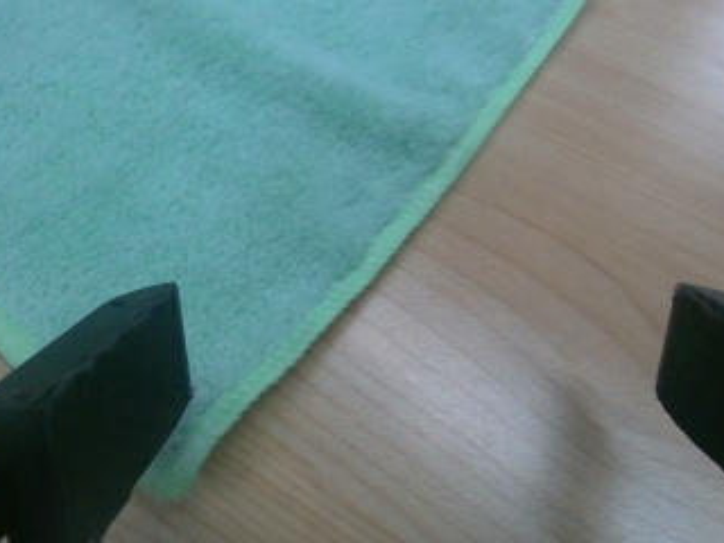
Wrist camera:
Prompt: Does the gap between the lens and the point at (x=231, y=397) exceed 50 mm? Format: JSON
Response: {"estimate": true}

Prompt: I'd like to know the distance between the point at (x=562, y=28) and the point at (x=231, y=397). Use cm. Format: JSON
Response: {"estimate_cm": 16.8}

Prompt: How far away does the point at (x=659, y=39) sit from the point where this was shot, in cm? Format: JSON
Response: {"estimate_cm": 17.2}

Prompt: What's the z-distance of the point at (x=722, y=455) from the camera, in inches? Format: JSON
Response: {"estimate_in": 2.9}

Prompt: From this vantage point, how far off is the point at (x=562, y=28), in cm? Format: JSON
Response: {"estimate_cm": 17.6}

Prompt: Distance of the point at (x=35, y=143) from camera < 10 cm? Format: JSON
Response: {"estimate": false}

